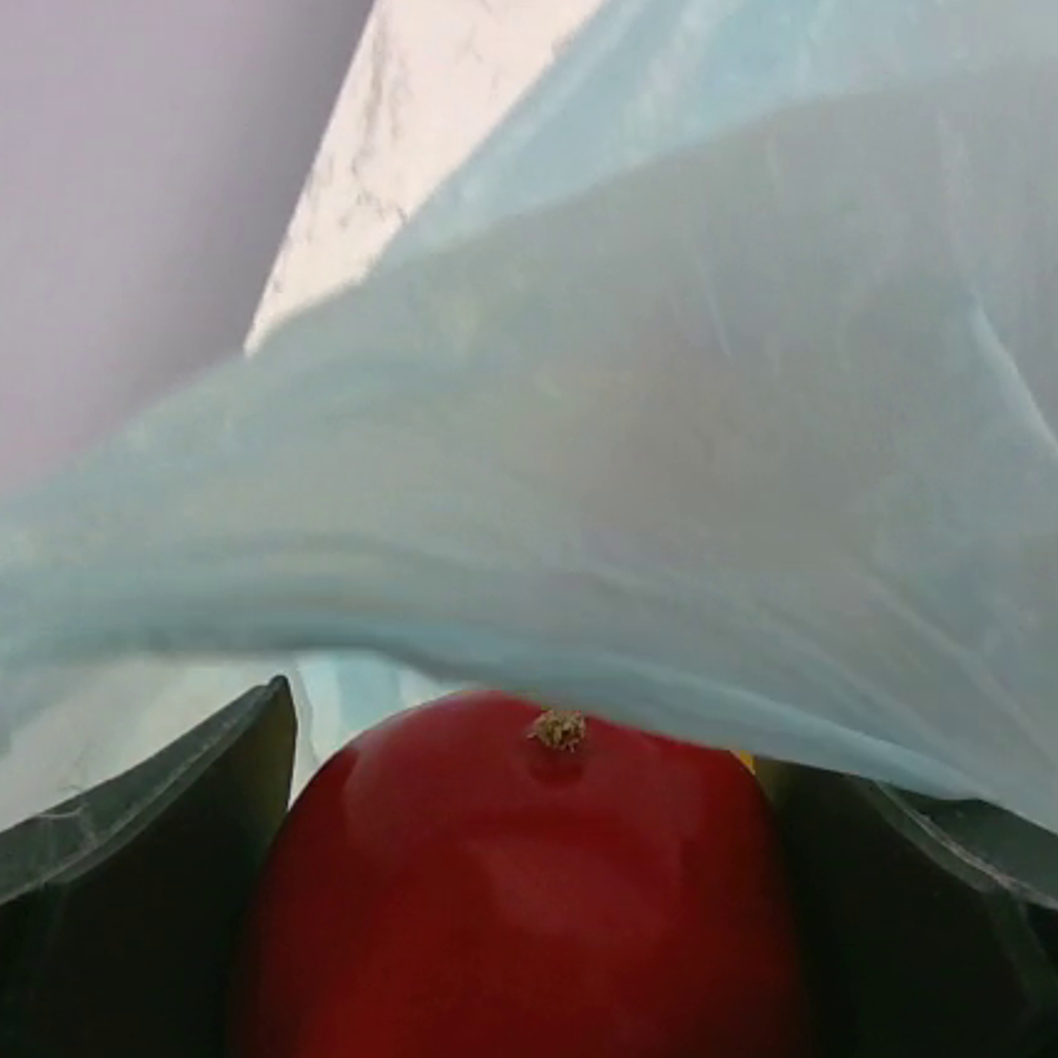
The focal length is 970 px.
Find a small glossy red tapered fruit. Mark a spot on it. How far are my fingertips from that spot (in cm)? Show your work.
Where the fingertips would meet: pixel (524, 709), depth ≈ 14.9 cm
Small glossy red tapered fruit: pixel (522, 954), depth ≈ 9.1 cm
Forward = object depth − fingertip depth = 9.1 − 14.9 = -5.8 cm
Right of the fingertips ≈ 0.1 cm
Down from the fingertips ≈ 1.5 cm
Distance = √(forward² + right² + down²) = √((-5.8)² + 0.1² + 1.5²) = 6.0 cm
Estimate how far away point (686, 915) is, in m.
0.098
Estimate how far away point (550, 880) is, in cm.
9.6
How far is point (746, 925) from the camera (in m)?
0.102
